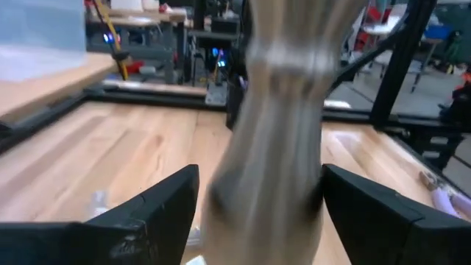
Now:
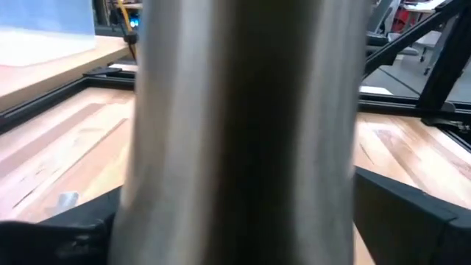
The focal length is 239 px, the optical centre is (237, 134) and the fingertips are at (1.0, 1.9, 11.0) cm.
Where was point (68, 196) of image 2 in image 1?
[99, 194]
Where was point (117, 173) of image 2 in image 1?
[132, 174]
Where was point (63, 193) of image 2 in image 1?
[94, 192]
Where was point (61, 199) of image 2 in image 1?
[93, 196]
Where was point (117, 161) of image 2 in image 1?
[130, 165]
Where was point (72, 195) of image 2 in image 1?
[102, 193]
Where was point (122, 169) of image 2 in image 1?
[136, 171]
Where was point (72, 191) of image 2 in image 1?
[99, 189]
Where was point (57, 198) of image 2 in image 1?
[88, 194]
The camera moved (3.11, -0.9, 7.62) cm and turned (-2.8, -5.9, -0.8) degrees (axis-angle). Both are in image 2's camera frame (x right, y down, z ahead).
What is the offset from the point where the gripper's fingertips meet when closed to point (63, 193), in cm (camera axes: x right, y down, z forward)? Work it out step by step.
Match in image 1: (94, 192)
Lens distortion: small
Without the rotation = (94, 192) rotated by (2.8, 5.9, 0.8) degrees = (126, 175)
Parallax in x = 126 - 63 = 63 px
Pixels from centre = 126 - 237 = -111 px
Depth = (focal length * move right - pixels from centre * move ahead) / parallax = (239 * 3.11 - (-111) * 7.62) / 63 = (743.29 - (-845.82)) / 63 = 1589.11 / 63 = 25.2 cm
Right of the camera ~ -18.6 cm
Down from the camera ~ 6.3 cm
Offset = (right, down, depth) - fingertips = (-18.6, 6.3, 25.2) - (1.0, 1.9, 11.0) = (-19.6, 4.4, 14.2) cm
Between the fingers? no
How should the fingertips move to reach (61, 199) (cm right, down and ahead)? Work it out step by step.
Match in image 1: (93, 196)
Lens distortion: small
Without the rotation = (93, 196) rotated by (2.8, 5.9, 0.8) degrees = (125, 179)
Parallax in x = 125 - 61 = 64 px
Pixels from centre = 125 - 237 = -112 px
Depth = (focal length * move right - pixels from centre * move ahead) / parallax = (239 * 3.11 - (-112) * 7.62) / 64 = (743.29 - (-853.44)) / 64 = 1596.73 / 64 = 24.9 cm
Right of the camera ~ -18.6 cm
Down from the camera ~ 6.9 cm
Offset = (right, down, depth) - fingertips = (-18.6, 6.9, 24.9) - (1.0, 1.9, 11.0) = (-19.6, 5.0, 13.9) cm
Between the fingers? no
